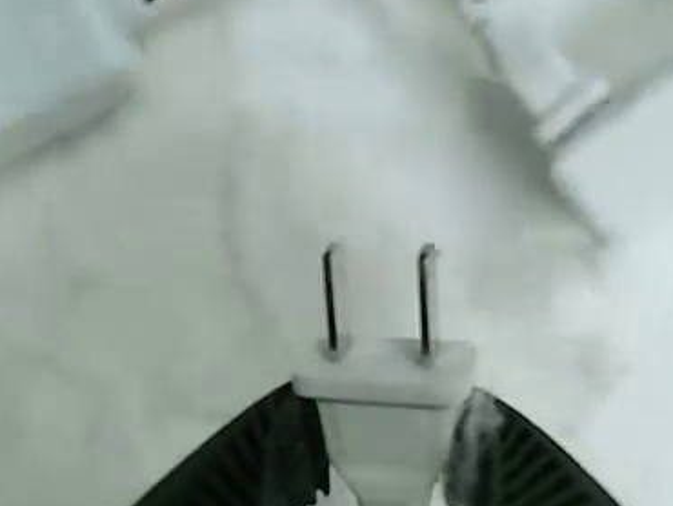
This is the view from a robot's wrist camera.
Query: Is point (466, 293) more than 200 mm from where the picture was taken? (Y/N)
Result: N
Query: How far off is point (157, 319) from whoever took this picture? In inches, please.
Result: roughly 7.2 in
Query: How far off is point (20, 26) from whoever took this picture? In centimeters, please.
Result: roughly 16.6 cm
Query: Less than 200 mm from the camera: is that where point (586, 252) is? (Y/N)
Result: Y
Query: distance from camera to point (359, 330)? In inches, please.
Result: roughly 6.7 in
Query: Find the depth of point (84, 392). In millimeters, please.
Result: roughly 188 mm
